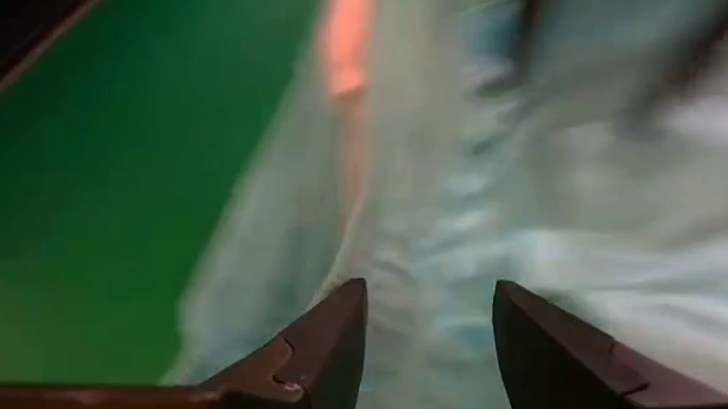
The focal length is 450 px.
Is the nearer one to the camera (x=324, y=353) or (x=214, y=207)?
(x=324, y=353)

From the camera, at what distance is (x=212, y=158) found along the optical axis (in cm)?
22.9

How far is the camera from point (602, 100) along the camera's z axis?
238mm

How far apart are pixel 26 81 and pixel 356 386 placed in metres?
0.28

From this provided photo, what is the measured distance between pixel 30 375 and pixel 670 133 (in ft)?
1.04

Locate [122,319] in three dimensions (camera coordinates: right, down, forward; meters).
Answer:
(-0.103, 0.049, 0.190)

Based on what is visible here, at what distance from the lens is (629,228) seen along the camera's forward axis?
0.20 metres

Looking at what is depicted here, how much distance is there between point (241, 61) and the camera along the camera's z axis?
0.860 feet

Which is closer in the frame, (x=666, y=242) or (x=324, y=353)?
(x=324, y=353)

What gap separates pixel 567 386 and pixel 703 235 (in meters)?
0.18

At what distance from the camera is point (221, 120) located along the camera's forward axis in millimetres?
241

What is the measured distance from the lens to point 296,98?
24.7 cm

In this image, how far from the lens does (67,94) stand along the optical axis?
25.5 centimetres

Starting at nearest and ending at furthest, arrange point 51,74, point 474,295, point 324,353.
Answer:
point 324,353 → point 474,295 → point 51,74

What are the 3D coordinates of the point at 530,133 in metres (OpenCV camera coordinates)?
(0.087, -0.037, 0.232)

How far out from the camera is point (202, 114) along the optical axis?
0.799 ft

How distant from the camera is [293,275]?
0.646 feet

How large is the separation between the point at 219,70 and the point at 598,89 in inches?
8.32

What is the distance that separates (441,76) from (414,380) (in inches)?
6.40

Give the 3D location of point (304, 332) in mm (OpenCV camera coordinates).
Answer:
(-10, 22, 75)

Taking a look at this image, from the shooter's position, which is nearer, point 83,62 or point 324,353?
point 324,353

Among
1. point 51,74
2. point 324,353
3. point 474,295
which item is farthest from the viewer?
point 51,74

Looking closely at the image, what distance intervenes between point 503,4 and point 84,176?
255mm
